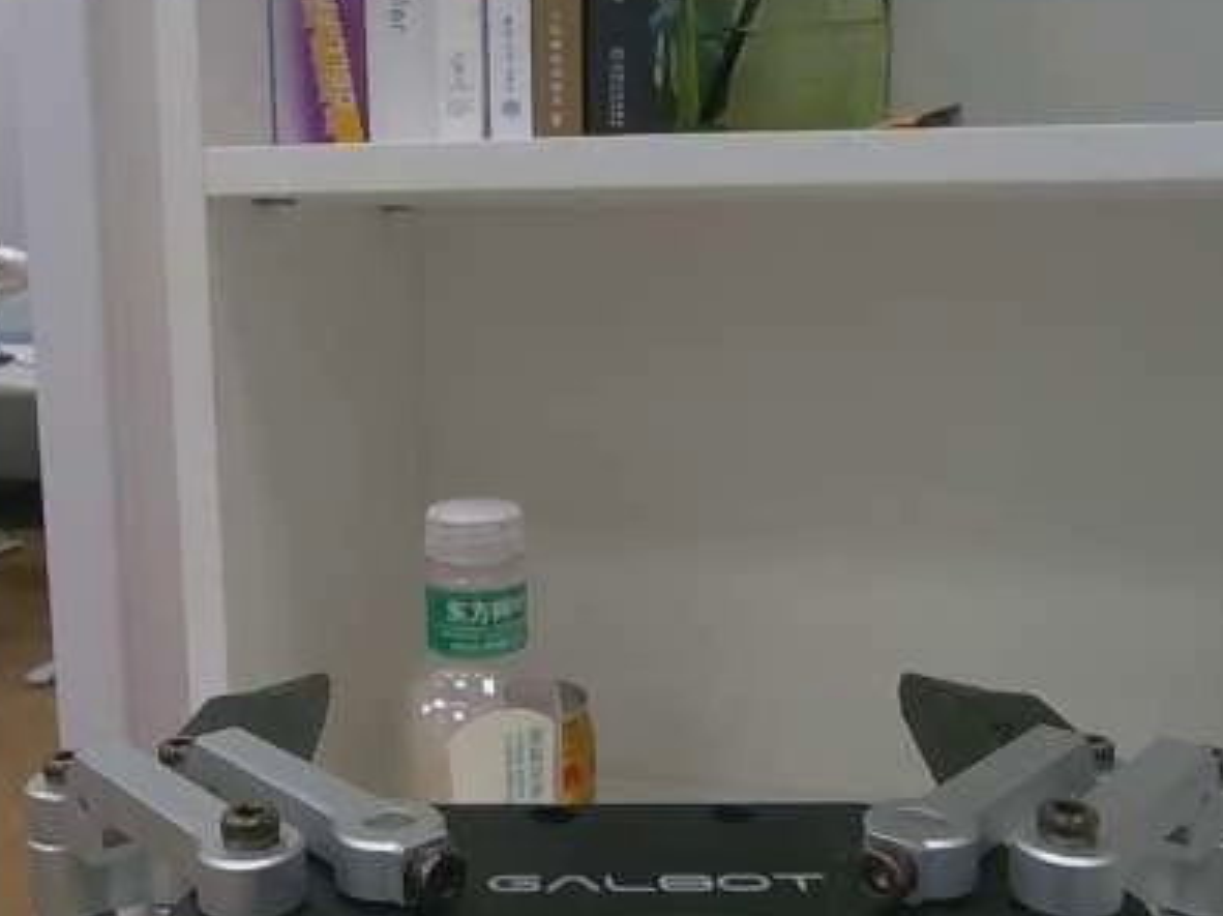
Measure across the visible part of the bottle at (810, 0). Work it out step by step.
True size ≈ 8.4 cm
Edge pixels: (687, 0), (889, 0)
Size in the image = 889 - 687 = 202 px
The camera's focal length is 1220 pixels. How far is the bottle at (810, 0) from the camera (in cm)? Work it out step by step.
Depth = focal length · true size / size in the image = 1220 · 8.4 / 202 = 50.7 cm
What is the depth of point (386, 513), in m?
0.66
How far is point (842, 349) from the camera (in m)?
0.65
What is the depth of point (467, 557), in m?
0.48
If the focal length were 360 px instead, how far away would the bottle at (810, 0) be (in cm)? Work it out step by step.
Depth = focal length · true size / size in the image = 360 · 8.4 / 202 = 15.0 cm
